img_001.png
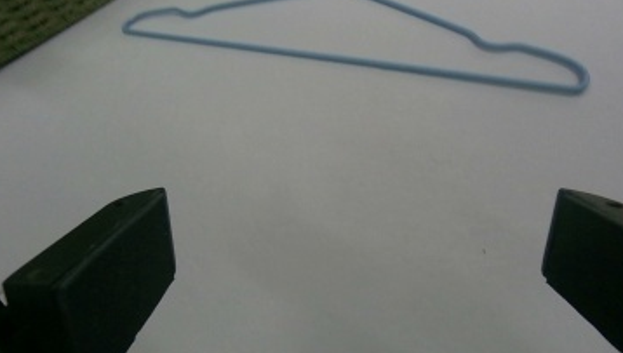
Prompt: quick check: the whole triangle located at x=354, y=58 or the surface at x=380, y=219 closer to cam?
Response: The surface at x=380, y=219

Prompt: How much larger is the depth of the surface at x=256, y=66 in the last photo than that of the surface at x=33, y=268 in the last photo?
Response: 24.6 centimeters

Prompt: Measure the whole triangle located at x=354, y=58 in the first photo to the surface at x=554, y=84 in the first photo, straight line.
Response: 13.8 centimeters

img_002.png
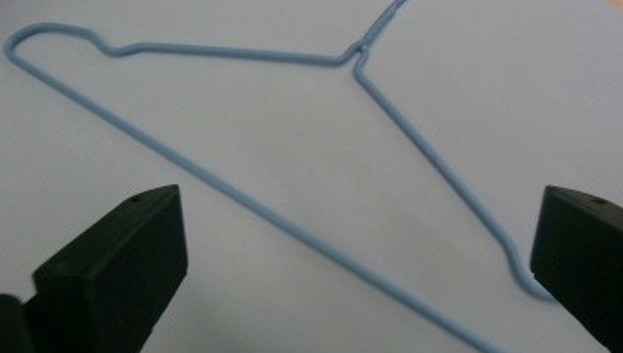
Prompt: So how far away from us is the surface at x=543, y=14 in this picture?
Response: 24.0 centimeters

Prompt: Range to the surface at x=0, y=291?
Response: 19.2 centimeters

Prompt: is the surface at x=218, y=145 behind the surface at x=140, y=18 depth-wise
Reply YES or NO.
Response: NO

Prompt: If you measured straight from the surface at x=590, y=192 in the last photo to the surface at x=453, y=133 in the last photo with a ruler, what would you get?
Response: 7.7 centimeters

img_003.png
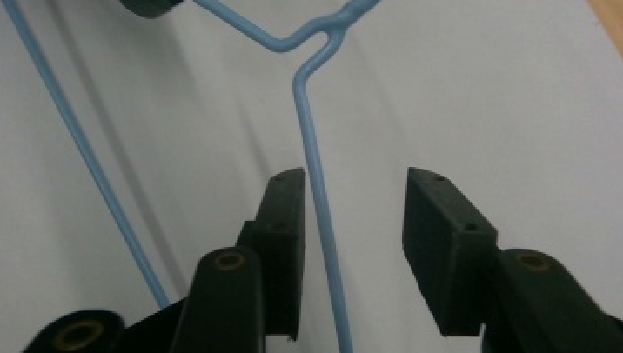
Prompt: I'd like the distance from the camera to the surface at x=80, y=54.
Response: 19.2 centimeters

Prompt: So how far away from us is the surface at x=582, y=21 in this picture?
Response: 21.7 centimeters

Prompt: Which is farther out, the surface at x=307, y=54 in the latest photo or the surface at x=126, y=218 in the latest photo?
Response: The surface at x=307, y=54 in the latest photo

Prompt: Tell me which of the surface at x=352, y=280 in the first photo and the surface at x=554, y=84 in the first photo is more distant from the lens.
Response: The surface at x=554, y=84 in the first photo

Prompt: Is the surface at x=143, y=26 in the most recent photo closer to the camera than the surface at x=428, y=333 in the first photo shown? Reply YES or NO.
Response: NO

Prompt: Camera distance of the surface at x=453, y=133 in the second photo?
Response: 21.2 centimeters

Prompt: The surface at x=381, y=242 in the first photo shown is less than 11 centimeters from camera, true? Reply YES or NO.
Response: NO

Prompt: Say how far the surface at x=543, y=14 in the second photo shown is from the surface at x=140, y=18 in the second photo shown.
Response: 26.3 centimeters

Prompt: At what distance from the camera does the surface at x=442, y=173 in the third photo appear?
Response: 18.8 centimeters

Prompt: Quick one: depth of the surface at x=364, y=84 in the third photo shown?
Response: 19.8 centimeters

